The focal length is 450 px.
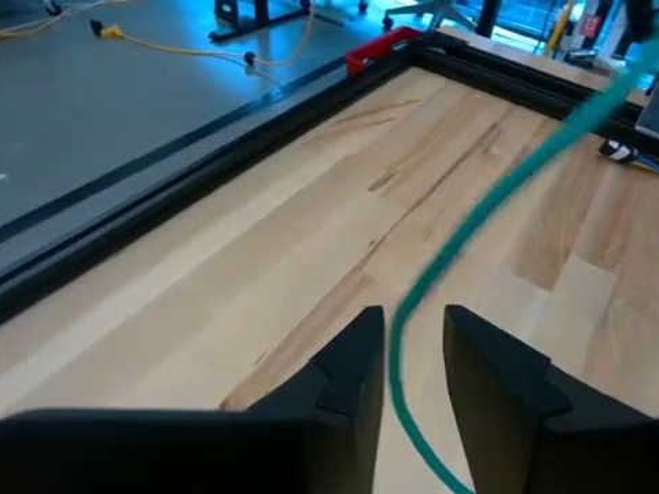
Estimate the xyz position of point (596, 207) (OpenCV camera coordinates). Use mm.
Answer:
(252, -37, 401)

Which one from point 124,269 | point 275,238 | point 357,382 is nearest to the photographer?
point 357,382

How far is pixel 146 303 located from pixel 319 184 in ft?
0.576

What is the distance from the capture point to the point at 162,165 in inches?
69.54

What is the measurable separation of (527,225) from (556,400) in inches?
13.78

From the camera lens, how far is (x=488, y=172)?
0.429m

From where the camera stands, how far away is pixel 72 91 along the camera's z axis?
2.112m

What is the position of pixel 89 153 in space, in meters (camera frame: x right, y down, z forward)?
(-0.930, -0.367, 1.794)

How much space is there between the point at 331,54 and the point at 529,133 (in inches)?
92.60

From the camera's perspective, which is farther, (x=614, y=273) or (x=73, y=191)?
(x=73, y=191)

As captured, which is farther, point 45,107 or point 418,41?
point 45,107

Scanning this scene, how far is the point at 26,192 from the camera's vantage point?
5.260ft

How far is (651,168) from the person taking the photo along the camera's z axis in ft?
1.458

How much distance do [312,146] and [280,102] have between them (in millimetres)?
1834

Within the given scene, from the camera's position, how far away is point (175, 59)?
2405 mm

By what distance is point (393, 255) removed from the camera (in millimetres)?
342

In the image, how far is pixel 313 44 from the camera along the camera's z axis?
8.833 ft

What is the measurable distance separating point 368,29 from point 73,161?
6.619ft

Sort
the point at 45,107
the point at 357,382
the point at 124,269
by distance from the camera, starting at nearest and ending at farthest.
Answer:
the point at 357,382 → the point at 124,269 → the point at 45,107

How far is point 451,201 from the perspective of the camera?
39.5 centimetres

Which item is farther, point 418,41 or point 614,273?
point 418,41

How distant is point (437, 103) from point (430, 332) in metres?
0.327

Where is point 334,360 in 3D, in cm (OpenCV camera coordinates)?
(0.1, 1.9, 7.4)
